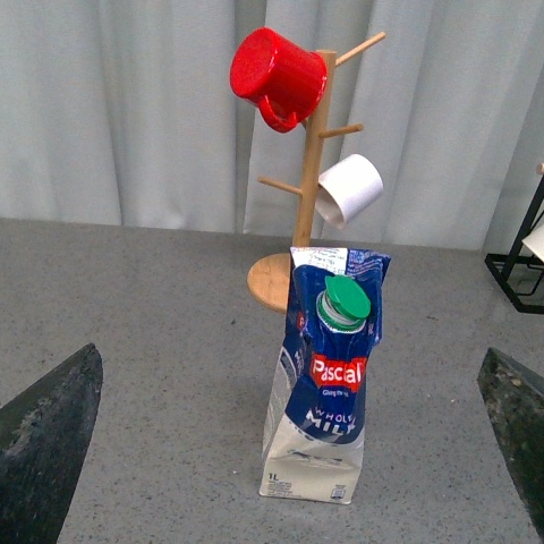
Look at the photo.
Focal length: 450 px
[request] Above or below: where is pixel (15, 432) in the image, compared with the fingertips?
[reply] Below
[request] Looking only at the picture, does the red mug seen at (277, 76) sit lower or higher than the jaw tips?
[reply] Higher
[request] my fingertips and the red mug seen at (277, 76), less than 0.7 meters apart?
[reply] Yes
